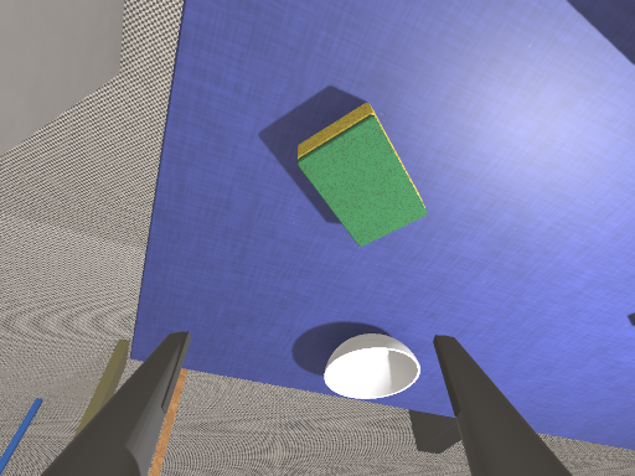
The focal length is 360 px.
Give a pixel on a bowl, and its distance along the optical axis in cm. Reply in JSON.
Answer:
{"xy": [371, 367], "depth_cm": 48.9}

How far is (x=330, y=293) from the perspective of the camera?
40.5 centimetres

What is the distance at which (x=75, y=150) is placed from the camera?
124.3 centimetres

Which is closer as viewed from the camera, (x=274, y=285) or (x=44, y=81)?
(x=274, y=285)

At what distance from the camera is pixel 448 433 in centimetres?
179.6

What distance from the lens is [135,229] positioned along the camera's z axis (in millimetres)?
1467

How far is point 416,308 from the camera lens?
42.6 centimetres

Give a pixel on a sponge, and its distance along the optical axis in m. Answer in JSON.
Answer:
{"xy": [361, 176], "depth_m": 0.276}

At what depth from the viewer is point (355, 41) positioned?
245 mm

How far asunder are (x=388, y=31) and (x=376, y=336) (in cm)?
31.6

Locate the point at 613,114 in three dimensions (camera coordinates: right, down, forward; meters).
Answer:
(0.233, -0.097, 0.282)

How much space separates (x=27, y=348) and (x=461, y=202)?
2.451 m

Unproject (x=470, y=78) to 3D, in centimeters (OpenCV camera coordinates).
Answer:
(11.2, -11.6, 26.2)

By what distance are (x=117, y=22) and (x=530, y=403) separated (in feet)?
4.237

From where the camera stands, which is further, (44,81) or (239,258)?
(44,81)

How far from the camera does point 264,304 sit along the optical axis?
1.359 ft

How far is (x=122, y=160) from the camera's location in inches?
50.06

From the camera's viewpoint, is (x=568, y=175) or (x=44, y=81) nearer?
(x=568, y=175)

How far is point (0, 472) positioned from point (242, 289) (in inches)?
103.23
